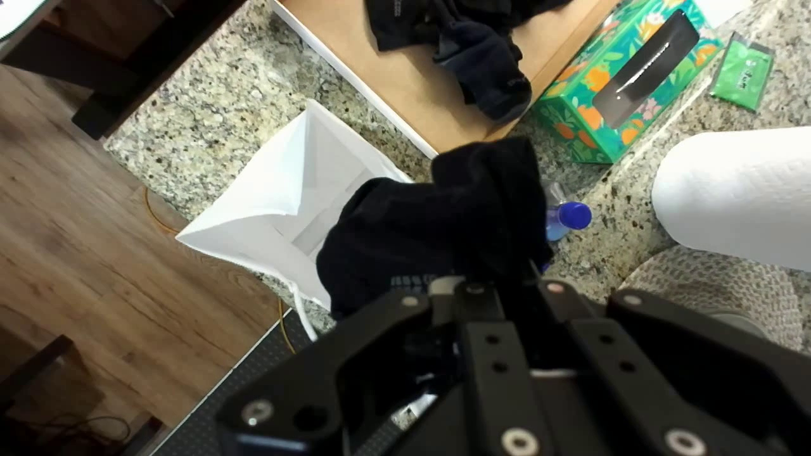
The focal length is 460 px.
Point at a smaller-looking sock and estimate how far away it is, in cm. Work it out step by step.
Pixel: (474, 54)
Endpoints: (461, 85), (510, 47)
Size in pixels = √((510 − 461)² + (85 − 47)²) = 62 px
Real size ≈ 7.6 cm
Distance = focal length × real size / size in pixels = 460 × 7.6 / 62 = 56.4 cm
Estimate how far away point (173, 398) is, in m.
1.470
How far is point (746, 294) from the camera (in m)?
0.665
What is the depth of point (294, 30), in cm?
58.7
